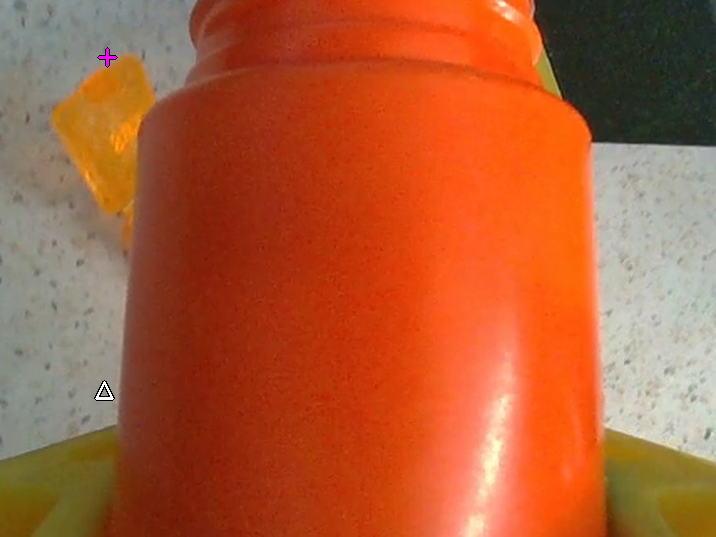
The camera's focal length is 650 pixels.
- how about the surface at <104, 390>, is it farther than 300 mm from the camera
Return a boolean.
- False
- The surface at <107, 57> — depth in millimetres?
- ~214 mm.
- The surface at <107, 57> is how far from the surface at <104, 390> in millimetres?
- ~110 mm.
